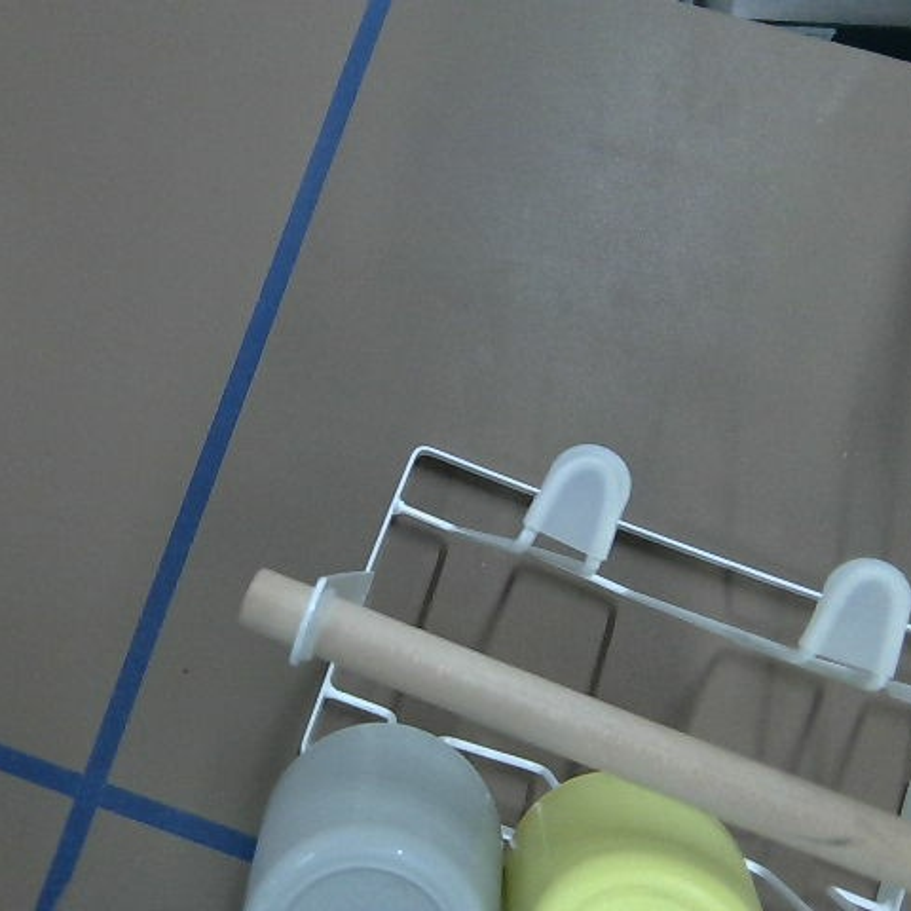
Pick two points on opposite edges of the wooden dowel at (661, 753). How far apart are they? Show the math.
Actual size ≈ 1.3 cm
Opposite edges: (648, 787), (671, 729)
Size in the image = √((671 − 648)² + (787 − 729)²) = 62 px
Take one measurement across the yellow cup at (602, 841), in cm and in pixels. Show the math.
Actual size ≈ 5.5 cm
Opposite edges: (515, 841), (733, 841)
Size in the image = 733 − 515 = 218 px
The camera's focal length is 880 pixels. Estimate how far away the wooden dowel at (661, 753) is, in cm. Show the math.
Distance = focal length × actual size / size in the image = 880 × 1.3 / 62 = 18.5 cm
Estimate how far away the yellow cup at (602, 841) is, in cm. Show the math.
Distance = focal length × actual size / size in the image = 880 × 5.5 / 218 = 22.2 cm
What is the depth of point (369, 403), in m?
0.371
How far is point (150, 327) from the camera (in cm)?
38.0
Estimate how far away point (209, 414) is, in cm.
37.3
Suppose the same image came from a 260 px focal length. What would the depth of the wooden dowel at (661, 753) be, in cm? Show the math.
Distance = focal length × actual size / size in the image = 260 × 1.3 / 62 = 5.5 cm
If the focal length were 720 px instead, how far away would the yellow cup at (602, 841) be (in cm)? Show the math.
Distance = focal length × actual size / size in the image = 720 × 5.5 / 218 = 18.2 cm
